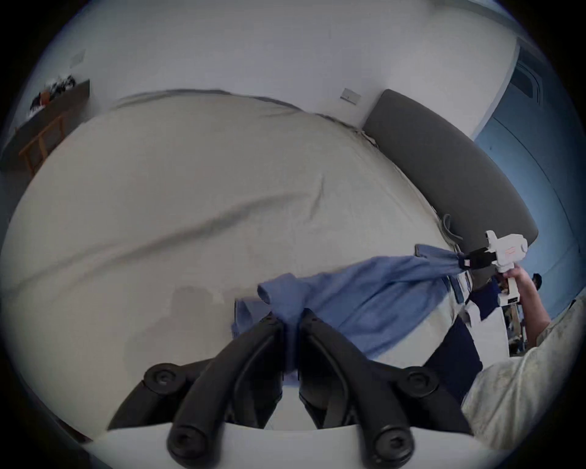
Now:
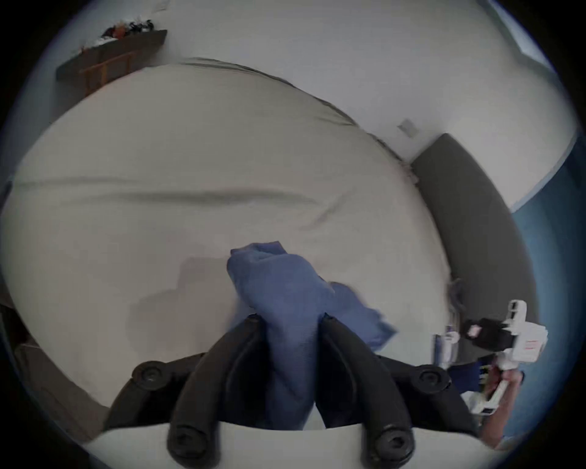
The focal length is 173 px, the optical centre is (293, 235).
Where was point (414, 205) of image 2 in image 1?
[381, 164]
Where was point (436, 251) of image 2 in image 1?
[417, 198]
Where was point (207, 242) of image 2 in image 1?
[229, 269]
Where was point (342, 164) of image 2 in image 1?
[308, 151]
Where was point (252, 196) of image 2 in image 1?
[248, 210]
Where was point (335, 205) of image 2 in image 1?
[319, 191]
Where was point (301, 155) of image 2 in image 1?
[270, 157]
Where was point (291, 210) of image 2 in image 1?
[286, 210]
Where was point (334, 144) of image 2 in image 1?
[292, 135]
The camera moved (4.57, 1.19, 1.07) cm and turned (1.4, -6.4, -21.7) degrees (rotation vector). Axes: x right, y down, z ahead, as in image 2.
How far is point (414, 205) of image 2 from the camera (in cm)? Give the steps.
Match in image 1: (381, 164)
Lens distortion: too large to triangulate
Depth by eye ≈ 75.7 cm
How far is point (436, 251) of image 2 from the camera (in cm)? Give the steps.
Match in image 1: (417, 198)
Lens distortion: too large to triangulate
Depth by eye ≈ 66.9 cm
